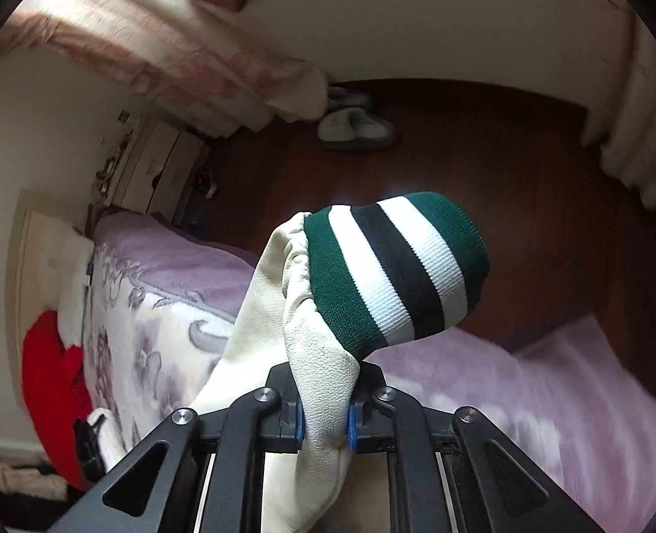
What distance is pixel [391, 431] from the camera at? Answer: 6.5 centimetres
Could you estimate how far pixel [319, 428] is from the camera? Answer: 7.4 centimetres
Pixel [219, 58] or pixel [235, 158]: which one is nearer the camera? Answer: Pixel [219, 58]
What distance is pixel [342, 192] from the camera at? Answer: 68.8 centimetres
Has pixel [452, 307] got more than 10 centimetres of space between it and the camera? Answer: No
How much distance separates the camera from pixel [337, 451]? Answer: 7.9 centimetres
